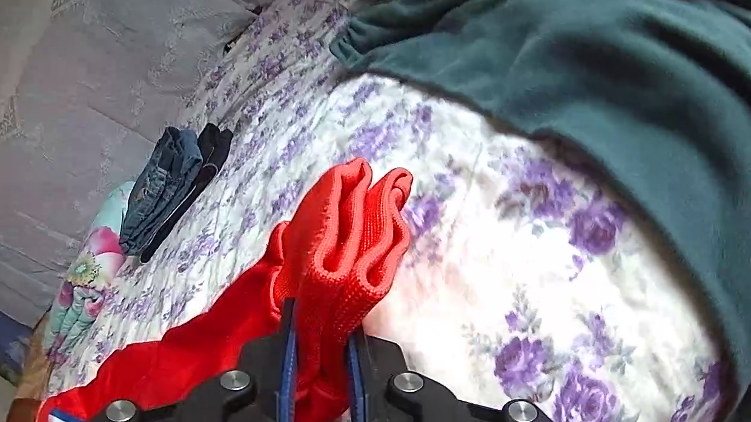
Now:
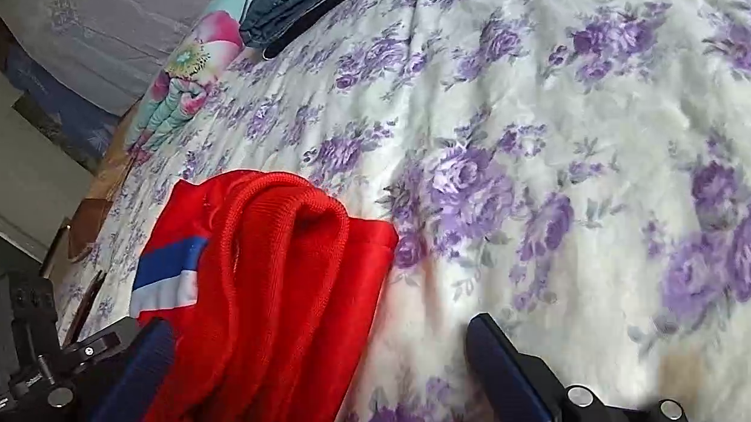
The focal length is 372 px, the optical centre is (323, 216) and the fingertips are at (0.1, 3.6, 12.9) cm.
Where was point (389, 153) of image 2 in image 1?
[199, 299]
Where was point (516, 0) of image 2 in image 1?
[260, 190]
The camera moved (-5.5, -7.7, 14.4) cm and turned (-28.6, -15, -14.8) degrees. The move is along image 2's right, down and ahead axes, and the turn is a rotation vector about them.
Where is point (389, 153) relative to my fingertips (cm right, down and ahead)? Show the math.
In image 1: (199, 299)
Lens distortion: too large to triangulate
Depth by eye ≈ 18.8 cm
Right of the camera = (x − centre x) × depth ÷ focal length = (389 − 323) × 18.8 ÷ 372 = 3.3 cm
Down from the camera = (y − centre y) × depth ÷ focal length = (153 − 216) × 18.8 ÷ 372 = -3.2 cm
Offset = (right, down, depth) − fingertips = (3.3, -3.2, 18.8) − (0.1, 3.6, 12.9) = (3.2, -6.8, 5.9) cm
Between the fingers? no
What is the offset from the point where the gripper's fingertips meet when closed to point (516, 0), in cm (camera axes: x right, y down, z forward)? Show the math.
In image 1: (260, 190)
Lens distortion: too large to triangulate
Depth by eye ≈ 17.4 cm
Right of the camera ≈ 11.7 cm
Down from the camera ≈ -13.0 cm
Offset = (right, down, depth) − fingertips = (11.7, -13.0, 17.4) − (0.1, 3.6, 12.9) = (11.6, -16.6, 4.5) cm
Between the fingers? no
